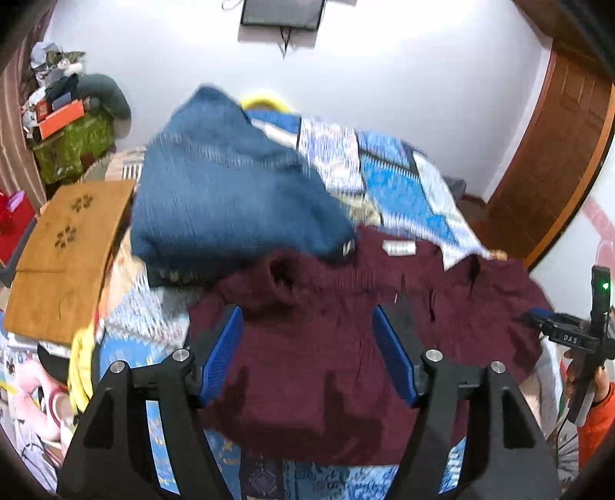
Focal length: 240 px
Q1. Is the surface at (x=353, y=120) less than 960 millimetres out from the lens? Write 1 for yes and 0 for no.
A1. 0

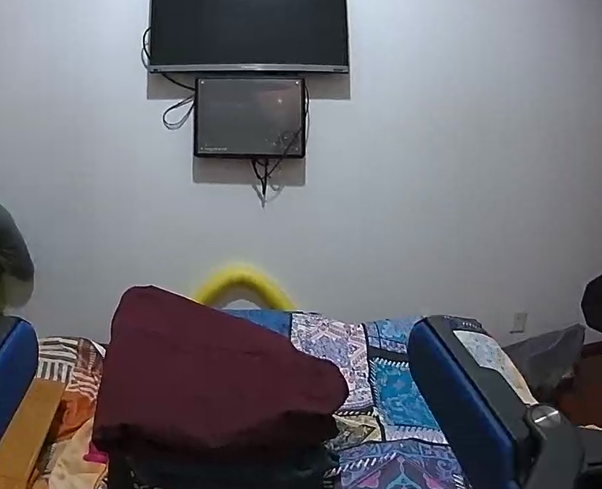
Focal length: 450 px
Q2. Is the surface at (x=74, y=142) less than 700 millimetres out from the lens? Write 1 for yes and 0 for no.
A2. 0

